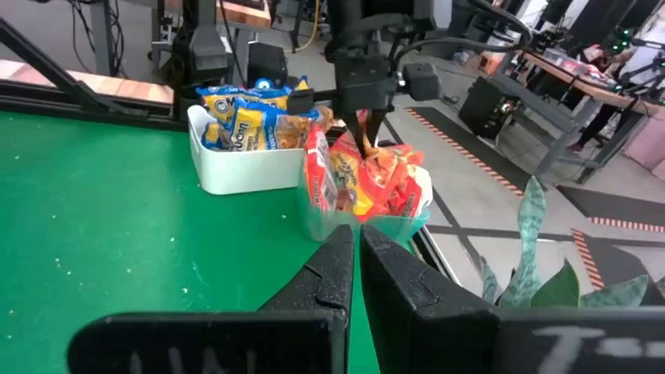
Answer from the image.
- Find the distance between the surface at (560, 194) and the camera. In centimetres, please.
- About 289.2cm.
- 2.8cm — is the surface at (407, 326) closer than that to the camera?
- Nope.
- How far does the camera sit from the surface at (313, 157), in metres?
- About 0.438m.
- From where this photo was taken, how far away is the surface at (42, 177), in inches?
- About 17.3in.
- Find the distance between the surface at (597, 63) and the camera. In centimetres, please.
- About 313.0cm.
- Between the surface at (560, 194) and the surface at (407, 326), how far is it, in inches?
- About 135.5in.
